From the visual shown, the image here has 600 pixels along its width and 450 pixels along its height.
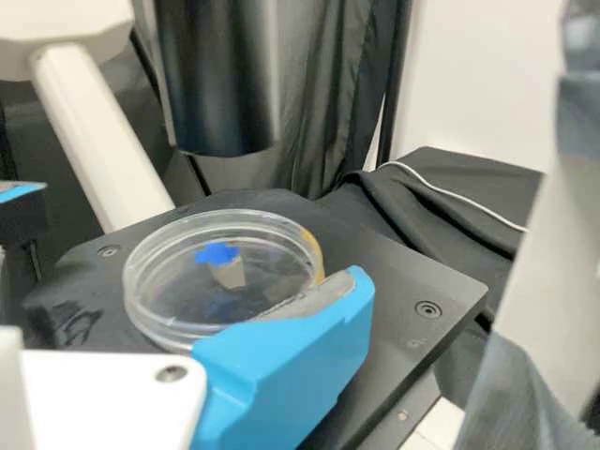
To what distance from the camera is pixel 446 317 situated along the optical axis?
7.59 inches

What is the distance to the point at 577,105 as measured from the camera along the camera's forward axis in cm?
6.5

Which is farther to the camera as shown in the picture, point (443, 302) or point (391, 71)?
point (391, 71)

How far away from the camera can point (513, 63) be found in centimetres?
77.8

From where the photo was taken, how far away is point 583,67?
62 millimetres

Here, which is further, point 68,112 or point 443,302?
point 68,112

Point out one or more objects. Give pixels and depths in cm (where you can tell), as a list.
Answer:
- black microscope stage (394, 323): 19.1 cm
- clear petri dish (155, 305)

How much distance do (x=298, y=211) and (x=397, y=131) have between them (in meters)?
0.81

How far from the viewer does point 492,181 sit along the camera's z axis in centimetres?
78.2

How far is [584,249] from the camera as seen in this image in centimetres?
7.2

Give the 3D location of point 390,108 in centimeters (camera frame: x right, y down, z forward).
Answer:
(20.6, -27.8, 97.6)

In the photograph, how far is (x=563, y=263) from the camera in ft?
0.25

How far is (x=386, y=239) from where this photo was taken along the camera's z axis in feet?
0.82

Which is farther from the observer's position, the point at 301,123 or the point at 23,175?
the point at 301,123

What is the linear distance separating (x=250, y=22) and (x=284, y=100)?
83.2 centimetres

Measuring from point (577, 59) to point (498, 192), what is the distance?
74.7cm

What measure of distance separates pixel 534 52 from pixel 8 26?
2.605 feet

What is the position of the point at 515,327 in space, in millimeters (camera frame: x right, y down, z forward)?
(45, 22, 89)
